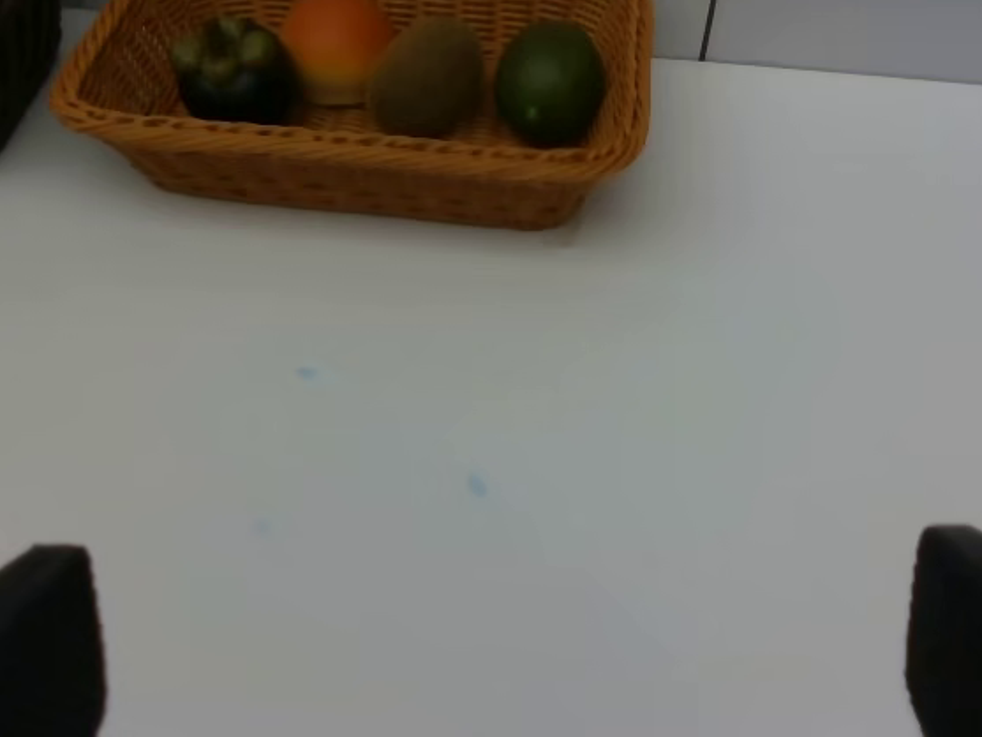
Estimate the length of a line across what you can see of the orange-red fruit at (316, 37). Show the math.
Actual size ≈ 5.7 cm
Edge pixels: (284, 22), (374, 66)
Size in pixels = sqrt((374 - 284)^2 + (66 - 22)^2) = 100 px
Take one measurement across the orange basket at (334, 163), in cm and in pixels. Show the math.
Actual size ≈ 29.5 cm
Edge pixels: (73, 55), (647, 102)
Size in pixels = sqrt((647 - 73)^2 + (102 - 55)^2) = 576 px
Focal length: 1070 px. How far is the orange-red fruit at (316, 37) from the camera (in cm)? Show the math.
Depth = focal length * actual size / size in pixels = 1070 * 5.7 / 100 = 61.0 cm
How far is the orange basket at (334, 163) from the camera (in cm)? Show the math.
Depth = focal length * actual size / size in pixels = 1070 * 29.5 / 576 = 54.8 cm
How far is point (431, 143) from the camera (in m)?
0.523
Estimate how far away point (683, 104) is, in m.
0.657
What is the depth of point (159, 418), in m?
0.483
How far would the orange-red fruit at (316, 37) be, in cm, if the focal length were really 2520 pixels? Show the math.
Depth = focal length * actual size / size in pixels = 2520 * 5.7 / 100 = 143.6 cm
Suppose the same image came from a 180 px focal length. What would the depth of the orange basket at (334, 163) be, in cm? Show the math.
Depth = focal length * actual size / size in pixels = 180 * 29.5 / 576 = 9.2 cm
